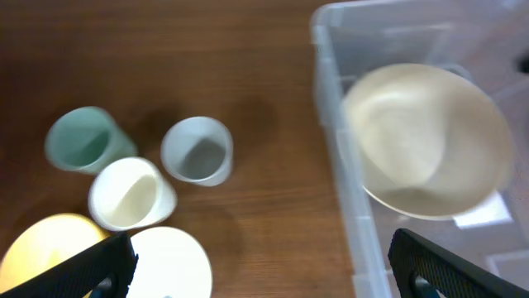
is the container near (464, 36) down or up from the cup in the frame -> Up
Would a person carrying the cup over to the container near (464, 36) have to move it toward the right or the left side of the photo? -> Right
